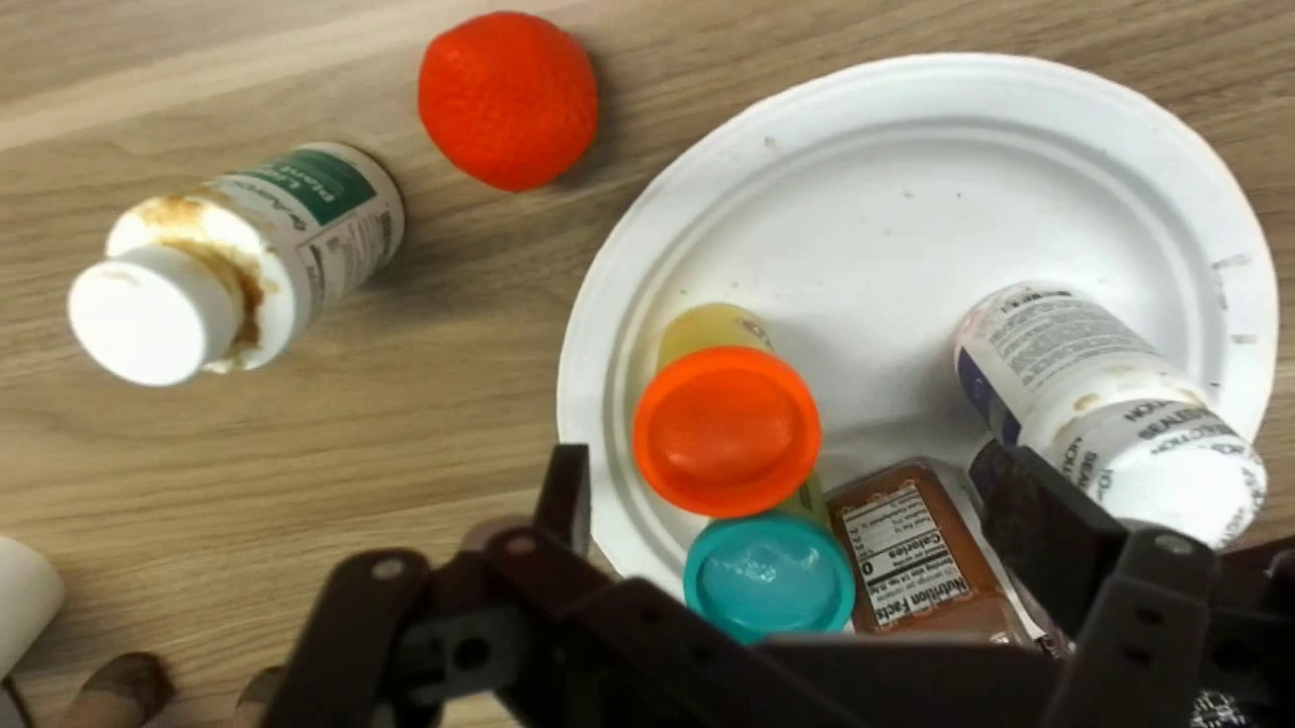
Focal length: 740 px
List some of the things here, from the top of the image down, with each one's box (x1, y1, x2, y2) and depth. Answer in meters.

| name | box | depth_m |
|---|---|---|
| red-orange ball | [418, 11, 597, 192] | 0.174 |
| white plate | [557, 54, 1278, 595] | 0.223 |
| white pill bottle | [68, 143, 406, 386] | 0.155 |
| white pill bottle | [955, 283, 1267, 548] | 0.189 |
| orange lidded container | [632, 303, 822, 518] | 0.198 |
| brown food packet | [829, 460, 1031, 644] | 0.215 |
| teal lidded container | [683, 475, 856, 643] | 0.215 |
| white cylindrical object | [0, 537, 65, 677] | 0.291 |

